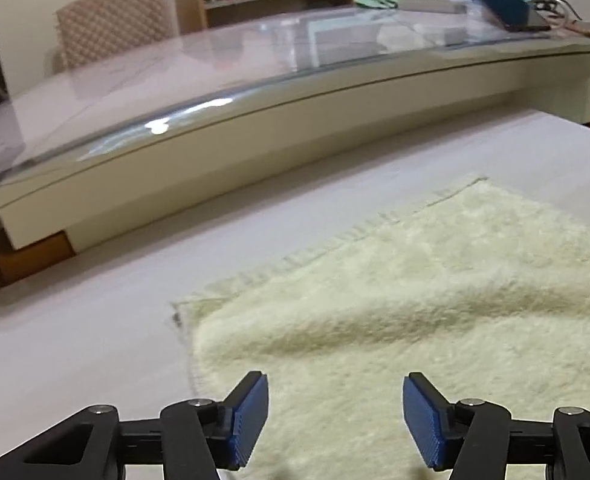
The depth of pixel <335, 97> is 0.41 metres.
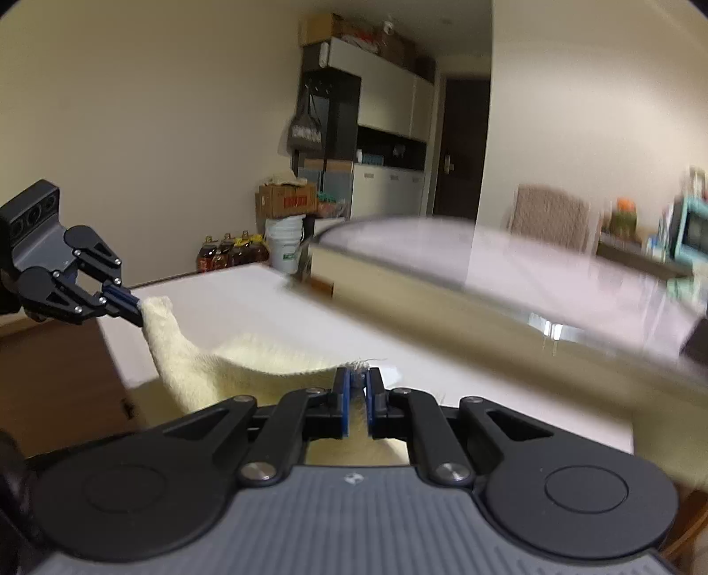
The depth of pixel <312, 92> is 2.45 metres.
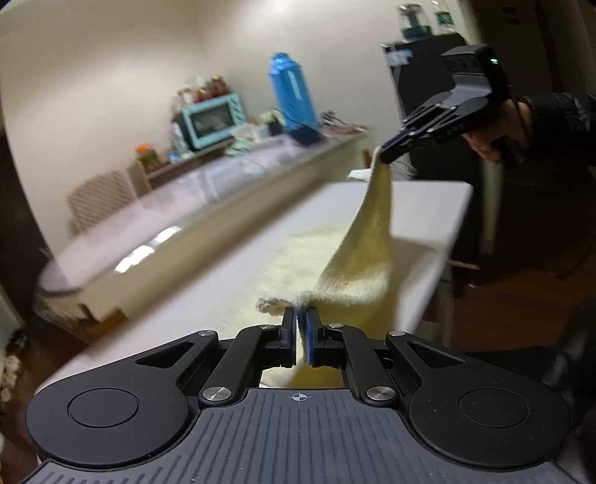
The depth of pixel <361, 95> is 1.22 metres.
